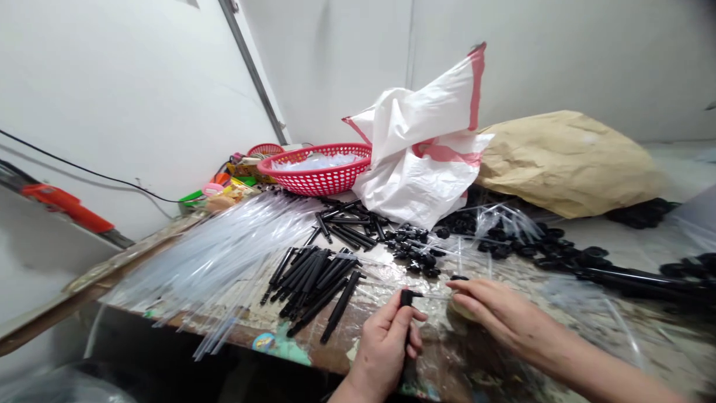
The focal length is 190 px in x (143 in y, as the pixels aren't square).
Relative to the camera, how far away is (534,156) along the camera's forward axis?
0.48 m

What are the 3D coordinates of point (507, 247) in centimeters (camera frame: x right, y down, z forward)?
(31.1, 12.8, 39.7)

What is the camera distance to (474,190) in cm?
59.5

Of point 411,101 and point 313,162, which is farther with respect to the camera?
point 313,162

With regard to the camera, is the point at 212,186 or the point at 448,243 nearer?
the point at 448,243

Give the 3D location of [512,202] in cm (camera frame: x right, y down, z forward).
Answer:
(40.1, 0.3, 50.5)

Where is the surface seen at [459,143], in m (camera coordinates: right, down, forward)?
(0.279, -0.210, 0.536)

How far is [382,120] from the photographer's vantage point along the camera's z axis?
53.0cm

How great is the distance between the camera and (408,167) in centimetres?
47.4

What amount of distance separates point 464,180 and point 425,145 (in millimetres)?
195

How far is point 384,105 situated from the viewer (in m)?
0.53

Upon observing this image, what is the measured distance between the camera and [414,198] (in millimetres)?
465

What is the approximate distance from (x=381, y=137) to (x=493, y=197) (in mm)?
386

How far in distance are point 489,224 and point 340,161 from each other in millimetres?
551

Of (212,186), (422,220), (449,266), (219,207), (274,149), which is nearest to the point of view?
(449,266)

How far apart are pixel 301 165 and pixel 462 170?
541mm

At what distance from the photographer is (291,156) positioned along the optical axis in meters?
0.82

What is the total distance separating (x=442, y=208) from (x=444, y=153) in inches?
7.68

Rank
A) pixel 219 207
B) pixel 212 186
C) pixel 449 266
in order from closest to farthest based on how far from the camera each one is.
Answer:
pixel 449 266 < pixel 219 207 < pixel 212 186

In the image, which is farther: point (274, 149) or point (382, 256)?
point (274, 149)

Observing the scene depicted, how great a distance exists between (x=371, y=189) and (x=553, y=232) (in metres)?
0.44

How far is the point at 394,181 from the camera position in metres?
0.50

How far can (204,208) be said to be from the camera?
555 mm
